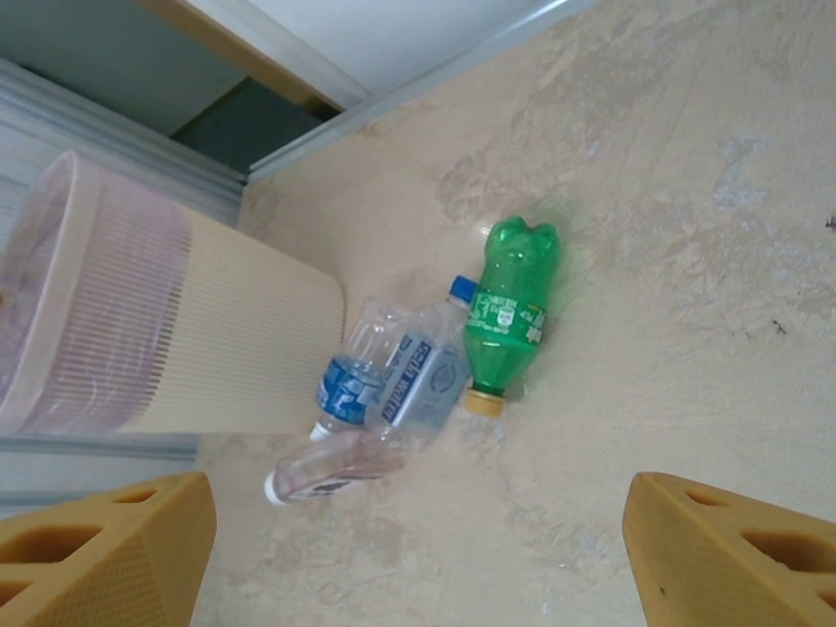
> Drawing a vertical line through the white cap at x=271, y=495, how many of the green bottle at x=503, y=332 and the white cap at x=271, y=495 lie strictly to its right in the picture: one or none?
one
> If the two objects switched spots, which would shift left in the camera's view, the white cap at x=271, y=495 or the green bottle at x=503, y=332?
the green bottle
